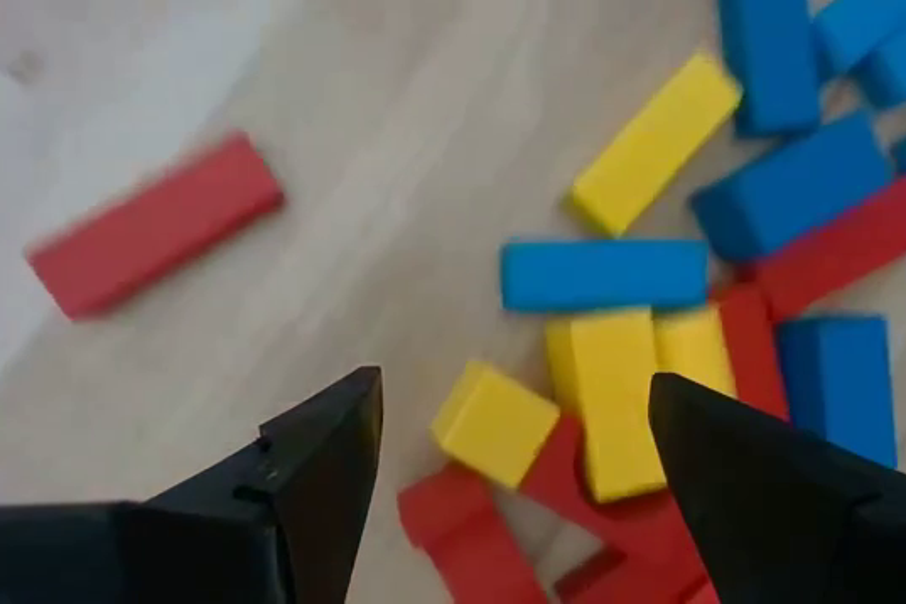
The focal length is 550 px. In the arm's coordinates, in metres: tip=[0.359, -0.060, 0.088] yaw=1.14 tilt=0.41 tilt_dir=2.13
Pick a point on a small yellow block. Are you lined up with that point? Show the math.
Small yellow block: pixel (498, 424)
Going straight down, the gripper lands at: (439, 356)
Error right in the image ≈ 0.015 m
Error up in the image ≈ -0.020 m
Image right, in the arm's axes = (cos(yaw), sin(yaw)) = (cos(1.14), sin(1.14)) = (0.418, 0.909)
Image up, in the arm's axes = (-sin(yaw), cos(yaw)) = (-0.909, 0.418)
Move = error right * image right + error up * image up = 0.015 * (0.418, 0.909) + (-0.020) * (-0.909, 0.418) = (0.024, 0.005) m
New position = tip + move = (0.359, -0.060) + (0.024, 0.005) = (0.383, -0.055) m
Distance to move = sqrt(0.024^2 + 0.005^2) = 0.025 m
Lined up (within 0.02 m)? 0.025 >= 0.02, so no
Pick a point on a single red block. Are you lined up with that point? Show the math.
Single red block: pixel (154, 225)
Going straight down, the gripper lands at: (439, 356)
Error right in the image ≈ -0.091 m
Error up in the image ≈ 0.044 m
Image right, in the arm's axes = (cos(yaw), sin(yaw)) = (cos(1.14), sin(1.14)) = (0.418, 0.909)
Image up, in the arm's axes = (-sin(yaw), cos(yaw)) = (-0.909, 0.418)
Move = error right * image right + error up * image up = -0.091 * (0.418, 0.909) + 0.044 * (-0.909, 0.418) = (-0.078, -0.064) m
New position = tip + move = (0.359, -0.060) + (-0.078, -0.064) = (0.281, -0.124) m
Distance to move = sqrt((-0.078)^2 + (-0.064)^2) = 0.101 m
Lined up (within 0.02 m)? 0.101 >= 0.02, so no
